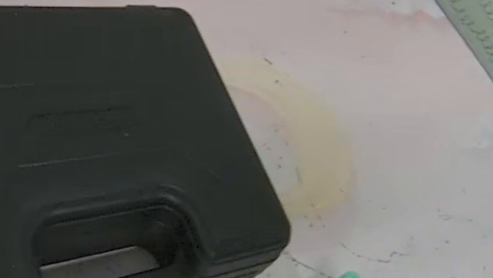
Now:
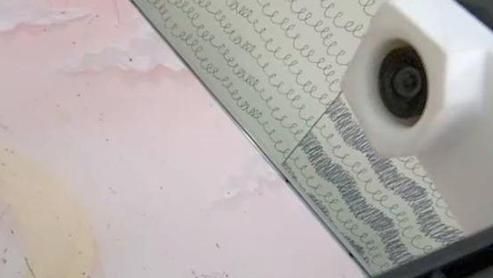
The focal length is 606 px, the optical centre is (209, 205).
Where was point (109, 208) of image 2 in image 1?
[366, 138]
